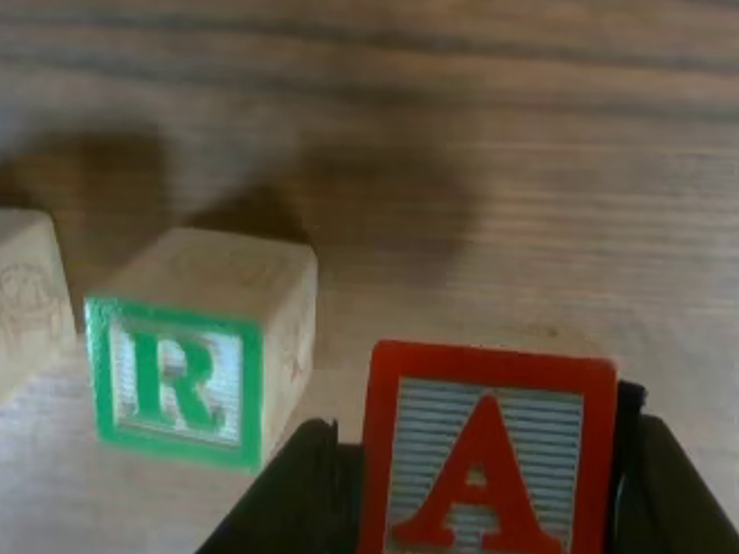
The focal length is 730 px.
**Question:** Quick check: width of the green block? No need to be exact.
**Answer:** Approximately 27 mm.

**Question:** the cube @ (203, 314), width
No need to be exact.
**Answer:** Approximately 38 mm.

